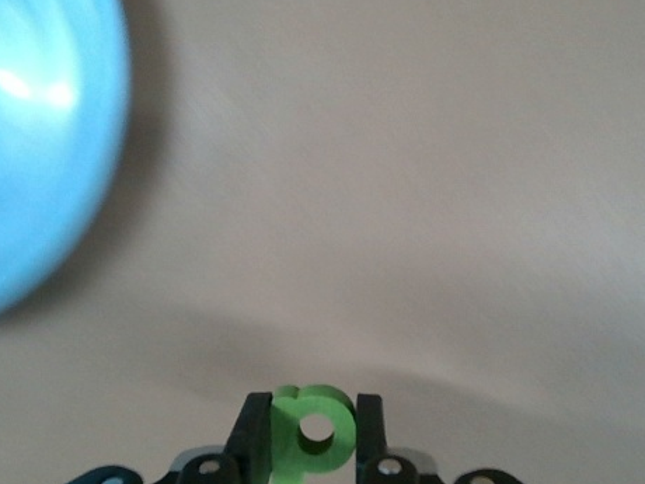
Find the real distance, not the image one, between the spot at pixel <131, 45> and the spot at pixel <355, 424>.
16.5 centimetres
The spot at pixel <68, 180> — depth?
20.6 centimetres
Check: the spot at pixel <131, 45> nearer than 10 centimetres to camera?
Nope
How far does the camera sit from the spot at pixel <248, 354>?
21.9 centimetres
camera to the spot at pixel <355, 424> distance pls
14.9 centimetres
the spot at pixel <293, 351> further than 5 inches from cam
Yep
